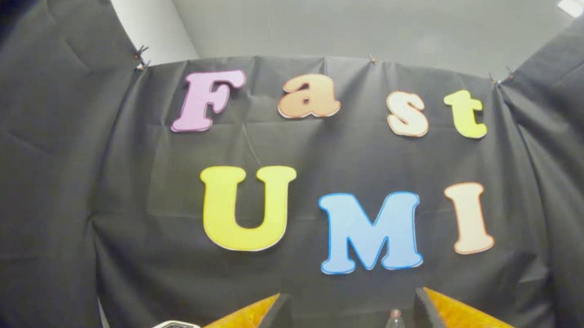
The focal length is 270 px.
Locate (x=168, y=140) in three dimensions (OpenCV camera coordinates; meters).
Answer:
(-0.535, -0.119, 1.026)

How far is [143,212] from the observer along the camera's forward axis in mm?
890

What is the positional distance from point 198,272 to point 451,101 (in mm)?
1364

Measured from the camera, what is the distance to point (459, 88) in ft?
3.606

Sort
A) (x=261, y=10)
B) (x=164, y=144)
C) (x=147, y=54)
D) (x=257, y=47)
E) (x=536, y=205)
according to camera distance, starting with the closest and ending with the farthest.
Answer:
1. (x=536, y=205)
2. (x=164, y=144)
3. (x=147, y=54)
4. (x=261, y=10)
5. (x=257, y=47)

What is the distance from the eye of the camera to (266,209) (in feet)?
2.903

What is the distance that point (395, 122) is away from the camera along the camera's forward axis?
1017 millimetres

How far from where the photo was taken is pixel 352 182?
0.912 meters

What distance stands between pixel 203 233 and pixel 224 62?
3.102 feet

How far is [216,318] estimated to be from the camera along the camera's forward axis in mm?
749

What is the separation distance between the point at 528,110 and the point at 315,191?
3.348ft

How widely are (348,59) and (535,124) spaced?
3.137 ft

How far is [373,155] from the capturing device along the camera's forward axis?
0.955m

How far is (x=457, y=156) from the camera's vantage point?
0.928m

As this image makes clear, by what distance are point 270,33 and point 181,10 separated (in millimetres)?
1078

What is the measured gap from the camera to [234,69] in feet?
3.950

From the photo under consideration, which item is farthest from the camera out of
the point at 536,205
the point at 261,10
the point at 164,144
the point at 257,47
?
the point at 257,47

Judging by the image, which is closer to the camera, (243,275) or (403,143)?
(243,275)

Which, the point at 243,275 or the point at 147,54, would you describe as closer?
the point at 243,275

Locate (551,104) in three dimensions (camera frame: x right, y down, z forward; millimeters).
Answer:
(1097, -338, 682)

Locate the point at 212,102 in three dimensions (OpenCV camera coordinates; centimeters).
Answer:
(-36.2, -31.2, 110.5)

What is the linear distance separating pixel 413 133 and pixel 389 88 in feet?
0.936
